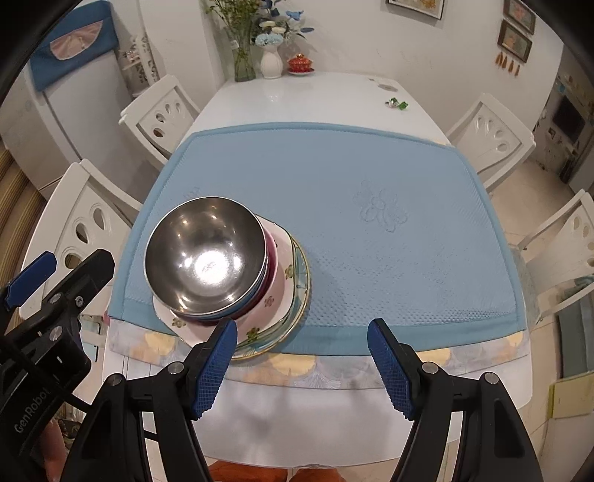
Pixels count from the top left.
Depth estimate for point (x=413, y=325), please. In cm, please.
27.3

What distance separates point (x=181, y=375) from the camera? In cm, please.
7.0

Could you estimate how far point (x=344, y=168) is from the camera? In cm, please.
40.9

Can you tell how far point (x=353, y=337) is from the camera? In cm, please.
27.2

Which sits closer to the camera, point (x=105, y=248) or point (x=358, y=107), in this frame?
point (x=105, y=248)

